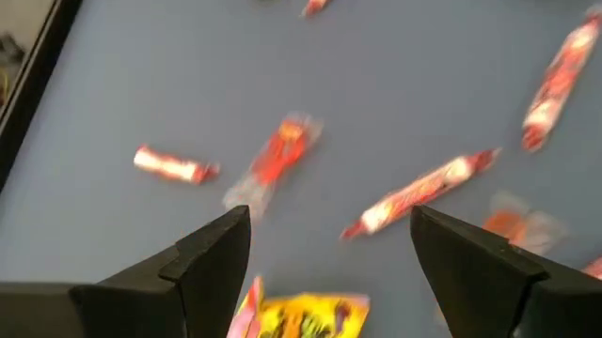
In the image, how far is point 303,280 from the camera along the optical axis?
17.7 cm

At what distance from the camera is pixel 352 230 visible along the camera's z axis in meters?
0.18

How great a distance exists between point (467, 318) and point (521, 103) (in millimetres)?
146

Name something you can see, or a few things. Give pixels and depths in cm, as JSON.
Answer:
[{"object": "pink stick", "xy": [419, 192], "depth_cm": 16.6}]

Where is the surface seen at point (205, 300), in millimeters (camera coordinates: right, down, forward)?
(-22, 30, 70)

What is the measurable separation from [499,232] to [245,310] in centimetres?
13.7

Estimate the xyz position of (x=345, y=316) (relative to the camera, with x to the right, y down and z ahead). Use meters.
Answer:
(0.022, 0.074, 0.154)

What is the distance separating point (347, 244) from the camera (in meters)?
0.18

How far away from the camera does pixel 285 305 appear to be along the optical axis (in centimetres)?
16.2

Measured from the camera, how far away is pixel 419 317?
153 mm

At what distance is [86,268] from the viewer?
233 mm

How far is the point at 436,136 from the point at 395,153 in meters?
0.03

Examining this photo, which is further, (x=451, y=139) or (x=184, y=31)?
(x=184, y=31)

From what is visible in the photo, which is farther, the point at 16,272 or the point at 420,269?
the point at 16,272

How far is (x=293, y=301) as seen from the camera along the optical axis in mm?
163

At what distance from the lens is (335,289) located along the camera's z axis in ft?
0.56

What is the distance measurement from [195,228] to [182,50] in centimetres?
17.2

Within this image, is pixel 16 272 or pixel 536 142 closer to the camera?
pixel 536 142
